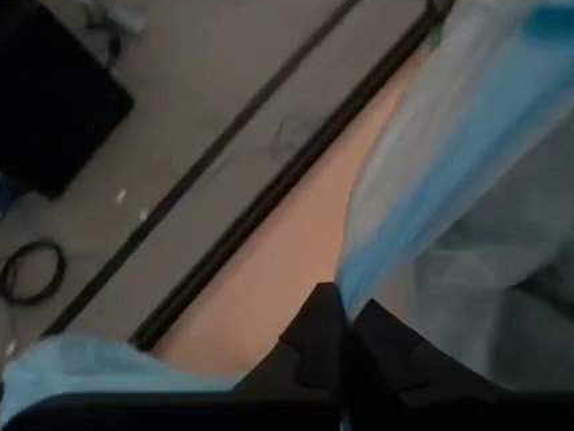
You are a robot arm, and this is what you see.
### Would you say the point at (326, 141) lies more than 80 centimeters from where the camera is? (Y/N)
N

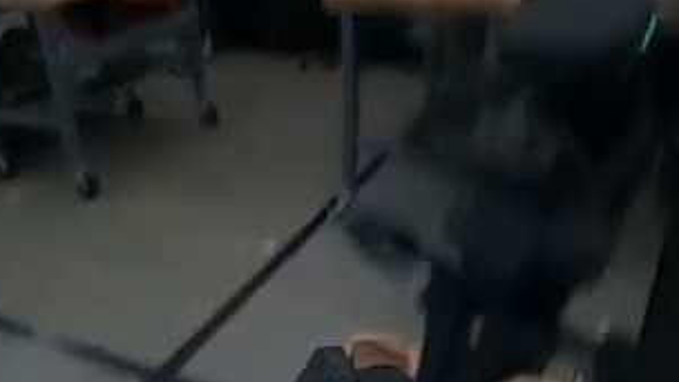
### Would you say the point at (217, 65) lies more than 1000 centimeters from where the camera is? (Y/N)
N

